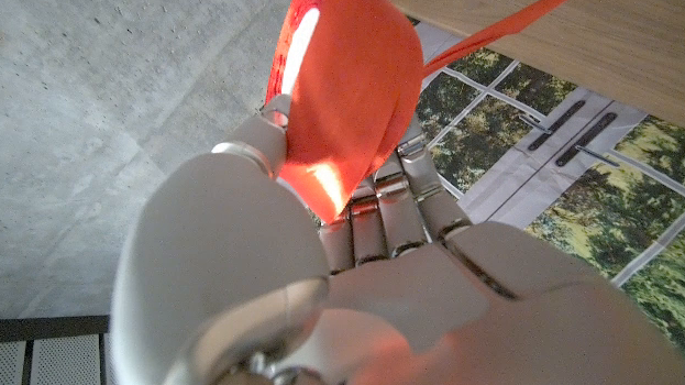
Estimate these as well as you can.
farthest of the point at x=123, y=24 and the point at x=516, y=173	The point at x=123, y=24
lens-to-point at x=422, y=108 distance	571 millimetres
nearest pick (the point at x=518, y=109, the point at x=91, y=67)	The point at x=518, y=109
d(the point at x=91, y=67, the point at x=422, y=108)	800 millimetres
